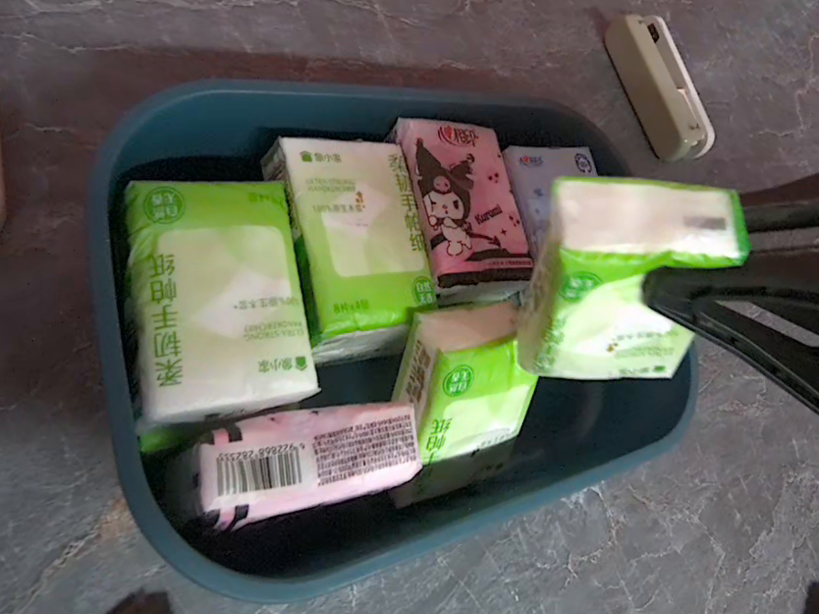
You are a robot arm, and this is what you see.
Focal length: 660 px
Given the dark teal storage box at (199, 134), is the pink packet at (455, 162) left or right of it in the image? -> right
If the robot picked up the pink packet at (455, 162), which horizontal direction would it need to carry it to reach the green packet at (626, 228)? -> right
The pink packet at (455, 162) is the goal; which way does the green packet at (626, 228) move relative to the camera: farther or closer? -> farther
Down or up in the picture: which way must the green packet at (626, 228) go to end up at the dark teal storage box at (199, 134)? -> up
